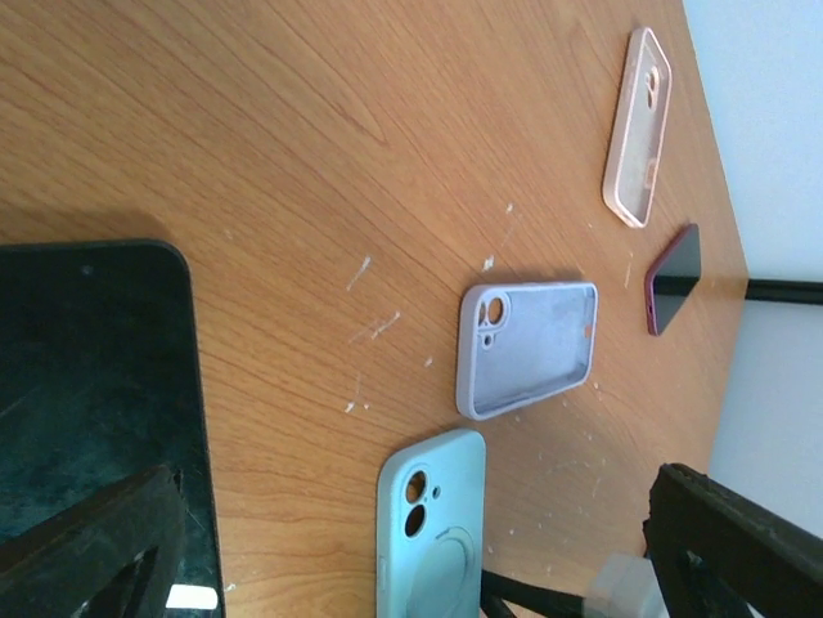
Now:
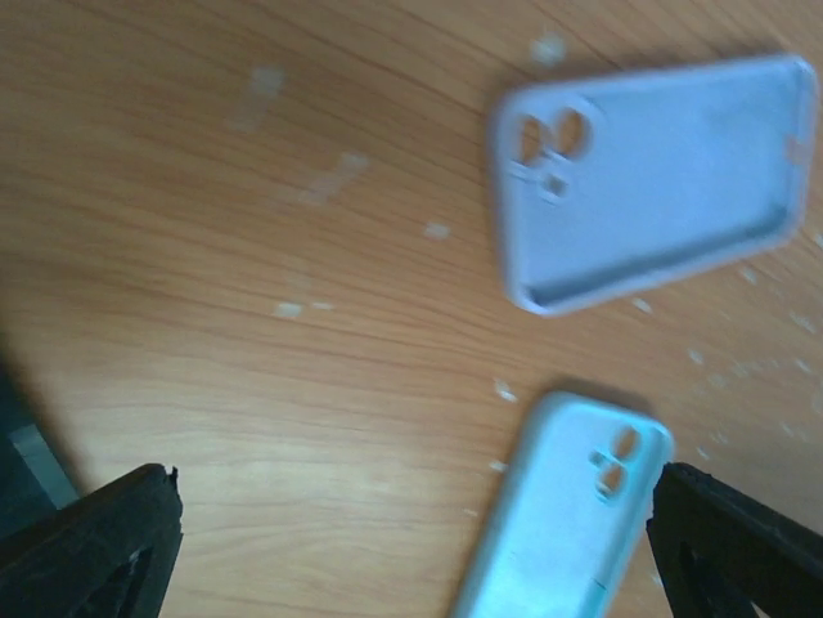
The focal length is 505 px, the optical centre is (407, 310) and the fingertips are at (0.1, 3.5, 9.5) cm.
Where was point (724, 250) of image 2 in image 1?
[556, 386]
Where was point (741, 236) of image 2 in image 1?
[564, 378]
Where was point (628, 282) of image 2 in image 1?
[515, 402]
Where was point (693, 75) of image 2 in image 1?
[549, 286]
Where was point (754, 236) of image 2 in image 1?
[569, 379]
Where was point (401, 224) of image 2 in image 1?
[413, 356]
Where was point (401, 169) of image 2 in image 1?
[418, 322]
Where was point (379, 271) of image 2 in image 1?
[398, 385]
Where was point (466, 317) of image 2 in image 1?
[436, 419]
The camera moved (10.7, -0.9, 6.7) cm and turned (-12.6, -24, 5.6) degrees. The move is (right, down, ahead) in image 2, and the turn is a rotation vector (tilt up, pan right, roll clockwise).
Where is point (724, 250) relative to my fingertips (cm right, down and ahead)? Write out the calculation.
In image 1: (556, 386)
Lens distortion: small
Corrected for the turn = (556, 386) rotated by (12.6, 24, -5.6) degrees = (839, 247)
Shift in x = 839 - 724 = 115 px
Pixels from centre = 839 - 407 = 432 px
Depth = (focal length × move right - pixels from centre × move ahead) / shift = (505 × 10.7 - 432 × 6.7) / 115 = (5403.5 - 2894.4) / 115 = 2509.1 / 115 = 21.8 cm
Right of the camera ≈ 13.9 cm
Down from the camera ≈ -2.6 cm
From the fingertips = (right, down, depth) - fingertips = (13.9, -2.6, 21.8) - (0.1, 3.5, 9.5) = (13.8, -6.1, 12.3) cm
If I closed now, would that point be between the fingertips? no
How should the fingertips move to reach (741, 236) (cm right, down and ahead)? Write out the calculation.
In image 1: (564, 378)
Lens distortion: small
Corrected for the turn = (564, 378) rotated by (12.6, 24, -5.6) degrees = (852, 236)
Shift in x = 852 - 741 = 111 px
Pixels from centre = 852 - 407 = 445 px
Depth = (focal length × move right - pixels from centre × move ahead) / shift = (505 × 10.7 - 445 × 6.7) / 111 = (5403.5 - 2981.5) / 111 = 2422 / 111 = 21.8 cm
Right of the camera ≈ 14.6 cm
Down from the camera ≈ -3.2 cm
From the fingertips = (right, down, depth) - fingertips = (14.6, -3.2, 21.8) - (0.1, 3.5, 9.5) = (14.5, -6.7, 12.3) cm
If I closed now, would that point be between the fingertips? no
